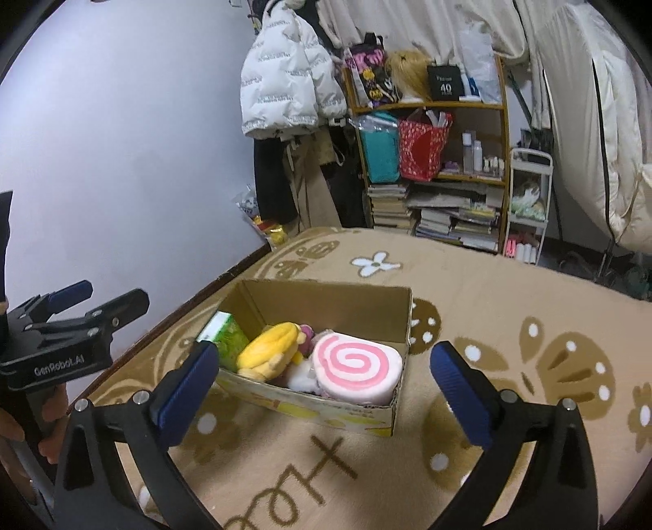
**Distance from camera: which is greater, the cardboard box seen at (377, 313) or the yellow dog plush seen at (270, 352)? Return JSON.**
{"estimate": "cardboard box"}

**What would you say the width of the yellow dog plush seen at (270, 352) is, in metres? Return JSON.**
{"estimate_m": 0.047}

